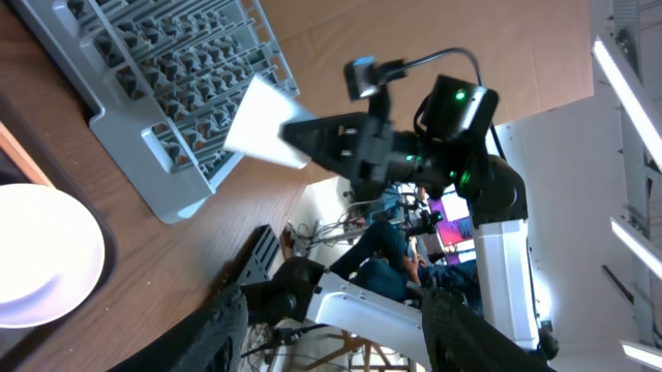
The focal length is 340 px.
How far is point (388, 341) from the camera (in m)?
0.469
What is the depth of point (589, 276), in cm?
379.7
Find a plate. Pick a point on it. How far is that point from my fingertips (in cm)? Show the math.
Where the fingertips would meet: at (330, 305), depth ≈ 9.5 cm
Plate: at (52, 238), depth ≈ 32.3 cm
Forward = object depth - fingertip depth = 32.3 - 9.5 = 22.8 cm
Right of the fingertips ≈ -27.3 cm
Down from the fingertips ≈ 1.7 cm
Straight-line distance = √(forward² + right² + down²) = √(22.8² + (-27.3)² + 1.7²) = 35.6 cm
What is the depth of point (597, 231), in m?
3.616
